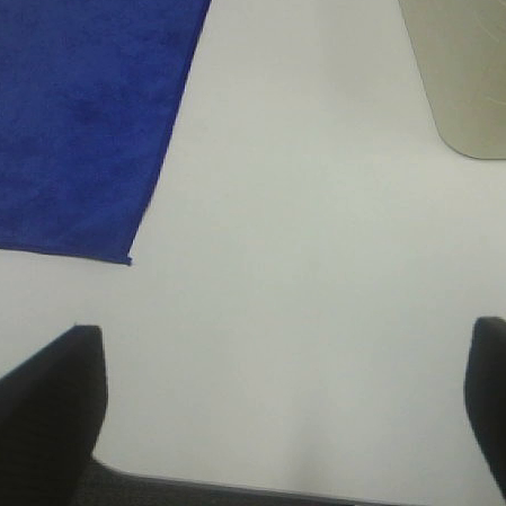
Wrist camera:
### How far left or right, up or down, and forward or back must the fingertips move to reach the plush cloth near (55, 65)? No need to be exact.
17 centimeters to the left, then 2 centimeters up, then 36 centimeters forward

